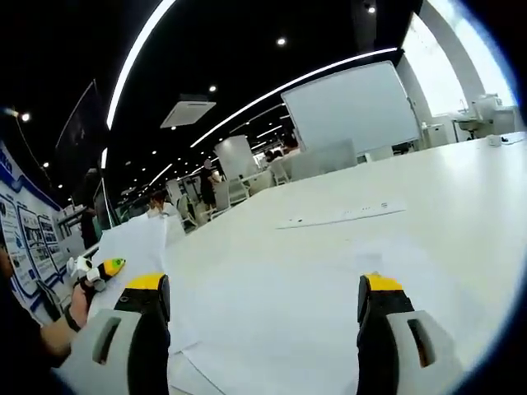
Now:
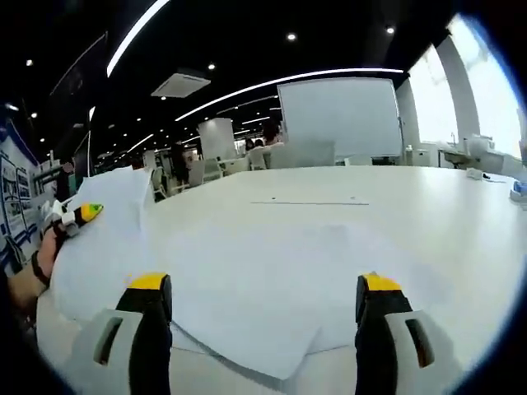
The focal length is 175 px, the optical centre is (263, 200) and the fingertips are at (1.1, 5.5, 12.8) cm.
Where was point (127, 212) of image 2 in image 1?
[148, 263]
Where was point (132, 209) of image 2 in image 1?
[153, 259]
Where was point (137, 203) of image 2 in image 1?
[156, 253]
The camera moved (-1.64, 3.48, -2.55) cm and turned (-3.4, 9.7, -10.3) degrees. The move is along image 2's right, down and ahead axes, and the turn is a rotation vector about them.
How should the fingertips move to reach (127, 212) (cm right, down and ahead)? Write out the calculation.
Same point in image 1: (148, 263)
Lens distortion: too large to triangulate
Depth ~ 22.7 cm
Right of the camera ~ -23.1 cm
Down from the camera ~ 2.1 cm
From the fingertips = (right, down, depth) - fingertips = (-23.1, 2.1, 22.7) - (1.1, 5.5, 12.8) = (-24.2, -3.4, 9.9) cm
Between the fingers? no
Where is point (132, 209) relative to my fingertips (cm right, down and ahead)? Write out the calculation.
Same point in image 1: (153, 259)
Lens distortion: too large to triangulate
Depth ~ 23.4 cm
Right of the camera ~ -22.2 cm
Down from the camera ~ 1.6 cm
From the fingertips = (right, down, depth) - fingertips = (-22.2, 1.6, 23.4) - (1.1, 5.5, 12.8) = (-23.3, -3.9, 10.6) cm
Between the fingers? no
